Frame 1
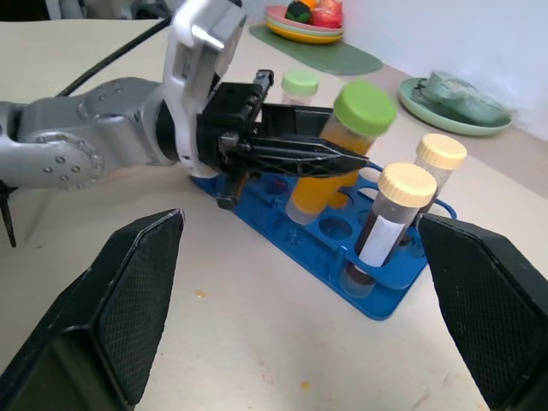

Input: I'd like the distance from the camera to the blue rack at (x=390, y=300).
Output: About 0.274 meters from the camera.
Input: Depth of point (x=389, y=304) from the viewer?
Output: 0.271 meters.
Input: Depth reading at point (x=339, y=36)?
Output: Roughly 0.776 meters.
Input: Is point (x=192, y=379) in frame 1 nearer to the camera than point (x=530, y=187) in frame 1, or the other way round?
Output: Point (x=192, y=379) in frame 1 is closer to the camera.
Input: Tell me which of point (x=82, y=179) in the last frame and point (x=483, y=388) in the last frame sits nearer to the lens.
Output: I'd say point (x=483, y=388) in the last frame.
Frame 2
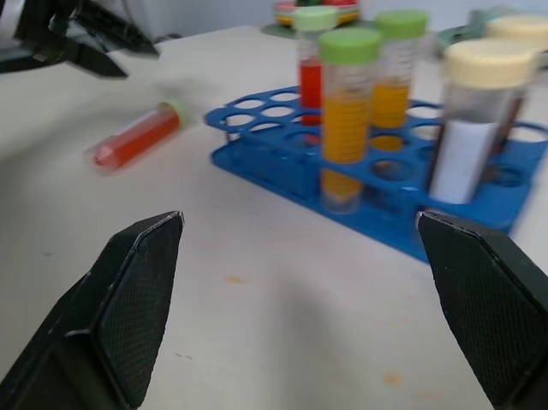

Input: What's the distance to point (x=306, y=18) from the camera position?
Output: 0.249 meters from the camera.
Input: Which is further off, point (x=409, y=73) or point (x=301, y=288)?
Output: Point (x=409, y=73) is further.
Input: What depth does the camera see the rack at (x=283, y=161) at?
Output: Looks like 0.247 meters.
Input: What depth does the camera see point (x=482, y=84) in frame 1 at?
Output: 0.620 meters or so.
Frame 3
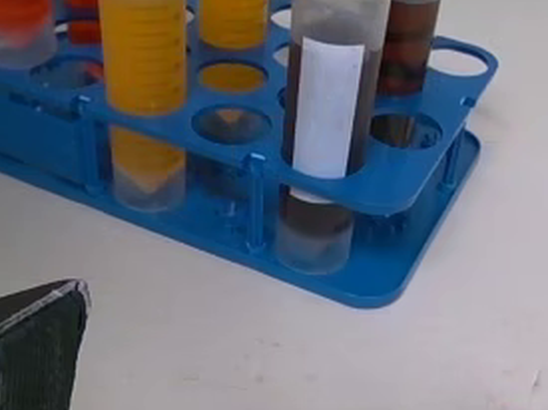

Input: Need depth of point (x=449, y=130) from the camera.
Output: Close to 0.282 meters.
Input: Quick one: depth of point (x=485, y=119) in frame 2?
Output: Looks like 0.148 meters.
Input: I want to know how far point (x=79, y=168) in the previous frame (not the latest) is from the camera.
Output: The depth is 0.324 meters.
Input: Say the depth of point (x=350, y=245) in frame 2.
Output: Close to 0.220 meters.
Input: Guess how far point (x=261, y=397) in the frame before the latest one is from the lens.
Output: Roughly 0.149 meters.
